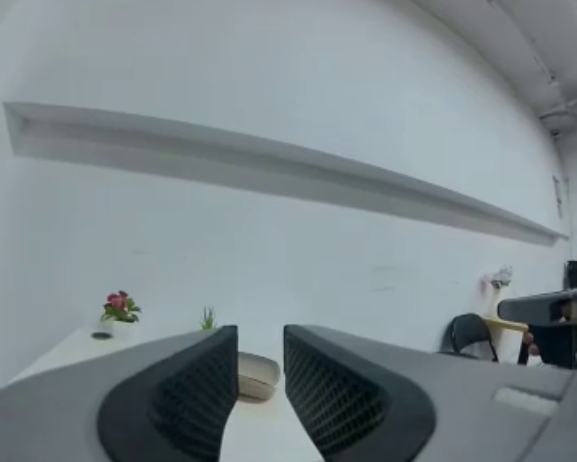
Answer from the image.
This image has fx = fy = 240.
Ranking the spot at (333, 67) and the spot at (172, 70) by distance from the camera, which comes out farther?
spot at (333, 67)

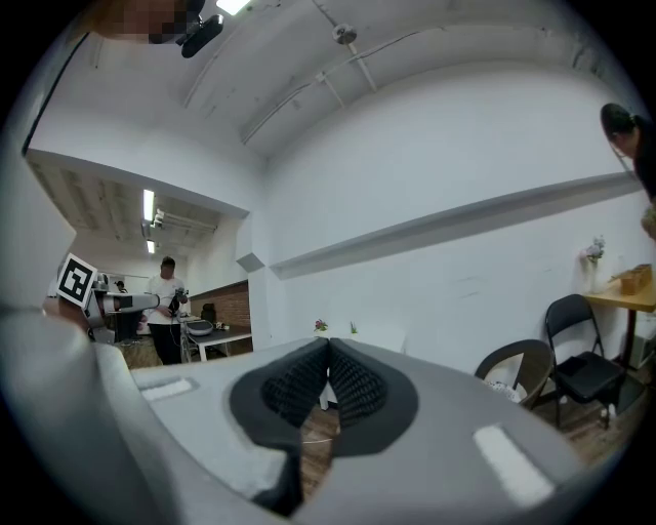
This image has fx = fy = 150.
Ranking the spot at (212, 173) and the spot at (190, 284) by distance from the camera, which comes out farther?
spot at (190, 284)

